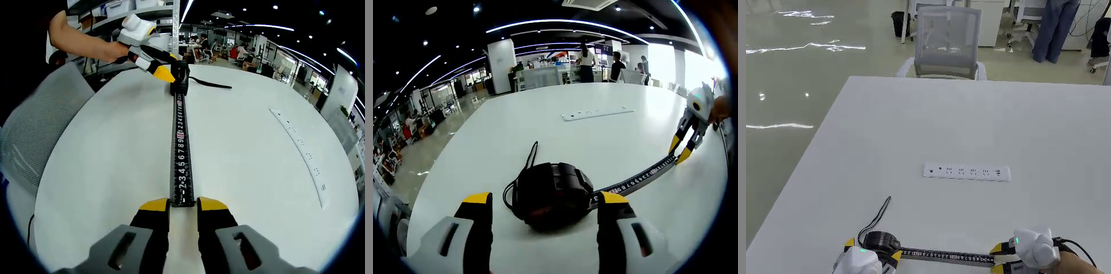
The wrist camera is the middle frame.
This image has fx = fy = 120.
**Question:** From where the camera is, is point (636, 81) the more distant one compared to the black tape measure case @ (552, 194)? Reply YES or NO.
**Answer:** YES

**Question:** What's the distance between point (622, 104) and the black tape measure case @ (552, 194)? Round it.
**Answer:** 51cm

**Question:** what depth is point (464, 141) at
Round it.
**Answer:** 33cm

